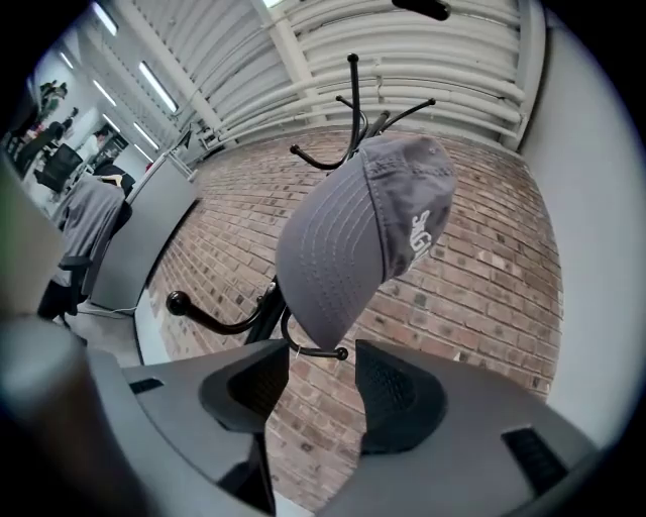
how much behind the point at [298, 360] is the point at [277, 148]
Give it in centimetres. Format: JSON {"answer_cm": 79.5}
how much behind the point at [327, 379] is the point at [221, 146]
Give it in centimetres. Format: JSON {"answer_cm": 189.5}
Is the point at [283, 145] at a shallower depth than the point at [321, 142]? Format: JSON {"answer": false}
Estimate the camera's range to the point at [191, 278]. Give it in centimetres. Format: JSON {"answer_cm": 82.3}
Distance of the point at [298, 360] relative to the point at [221, 146], in centimetres? Format: JSON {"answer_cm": 378.3}
